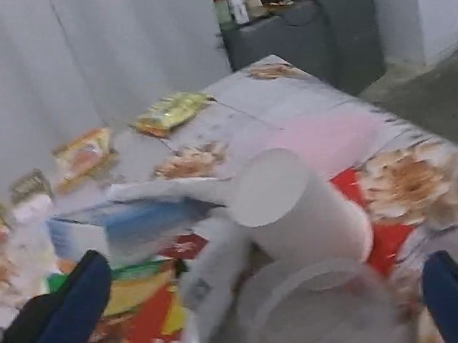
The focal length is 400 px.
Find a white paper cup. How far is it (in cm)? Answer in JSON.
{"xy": [295, 215], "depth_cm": 22.3}
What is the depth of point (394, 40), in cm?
148.7
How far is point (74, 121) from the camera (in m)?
1.019
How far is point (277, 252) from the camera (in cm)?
24.0
